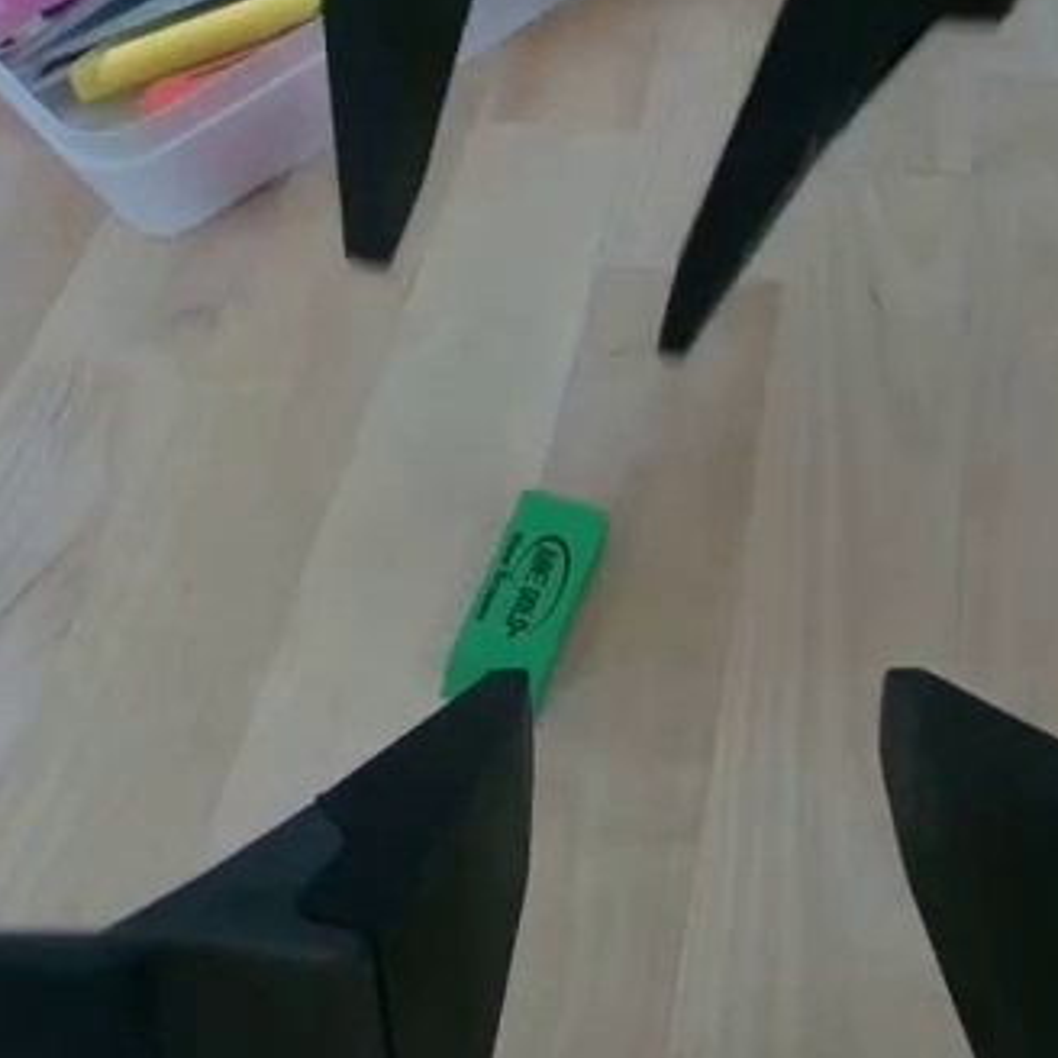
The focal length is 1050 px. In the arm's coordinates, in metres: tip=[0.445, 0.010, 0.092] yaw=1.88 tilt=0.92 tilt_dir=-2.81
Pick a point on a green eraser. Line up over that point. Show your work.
Green eraser: pixel (549, 546)
Spot straight below the gripper: (691, 929)
Gap right in the picture ≈ -0.027 m
Gap up in the picture ≈ 0.076 m
Picture right, in the arm's axes = (cos(yaw), sin(yaw)) = (cos(1.88), sin(1.88)) = (-0.304, 0.953)
Picture up, in the arm's axes = (-sin(yaw), cos(yaw)) = (-0.953, -0.304)
Move = gap right · picture right + gap up · picture up = -0.027 · (-0.304, 0.953) + 0.076 · (-0.953, -0.304) = (-0.064, -0.049) m
Target = tip + move = (0.445, 0.010) + (-0.064, -0.049) = (0.381, -0.039) m
Distance to move = √((-0.064)² + (-0.049)²) = 0.081 m
Lined up before moving (within 0.02 m)? 0.081 ≥ 0.02, so no
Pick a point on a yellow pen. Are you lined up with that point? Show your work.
Yellow pen: pixel (256, 17)
Spot straight below the gripper: (691, 929)
Gap right in the picture ≈ -0.121 m
Gap up in the picture ≈ 0.258 m
Picture right, in the arm's axes = (cos(yaw), sin(yaw)) = (cos(1.88), sin(1.88)) = (-0.304, 0.953)
Picture up, in the arm's axes = (-sin(yaw), cos(yaw)) = (-0.953, -0.304)
Move = gap right · picture right + gap up · picture up = -0.121 · (-0.304, 0.953) + 0.258 · (-0.953, -0.304) = (-0.209, -0.194) m
Target = tip + move = (0.445, 0.010) + (-0.209, -0.194) = (0.236, -0.184) m
Distance to move = √((-0.209)² + (-0.194)²) = 0.285 m
Lined up (within 0.02 m)? 0.285 ≥ 0.02, so no
